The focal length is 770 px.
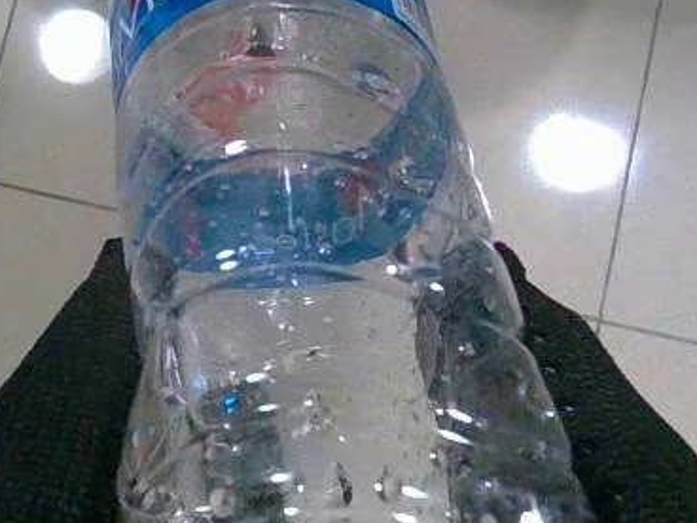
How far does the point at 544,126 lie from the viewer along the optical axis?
68.9 centimetres

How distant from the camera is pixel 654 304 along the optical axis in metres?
0.693

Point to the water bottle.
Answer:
[305,256]

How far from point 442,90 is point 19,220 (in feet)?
1.970

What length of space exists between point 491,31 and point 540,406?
660mm

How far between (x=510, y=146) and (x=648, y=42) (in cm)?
14.7

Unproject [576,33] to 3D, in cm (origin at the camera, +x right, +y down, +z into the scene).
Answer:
(19.7, -20.0, 68.8)

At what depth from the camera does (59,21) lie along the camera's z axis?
63.6 centimetres

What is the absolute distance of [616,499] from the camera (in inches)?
2.57

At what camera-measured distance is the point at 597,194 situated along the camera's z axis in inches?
27.22

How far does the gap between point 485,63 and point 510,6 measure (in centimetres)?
5.4

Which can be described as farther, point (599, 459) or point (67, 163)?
point (67, 163)

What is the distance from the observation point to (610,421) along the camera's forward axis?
6.8 cm

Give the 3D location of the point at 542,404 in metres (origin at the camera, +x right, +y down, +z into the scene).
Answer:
(0.016, 0.012, 0.069)

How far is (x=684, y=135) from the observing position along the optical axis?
0.699 m

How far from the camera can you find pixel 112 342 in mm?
69
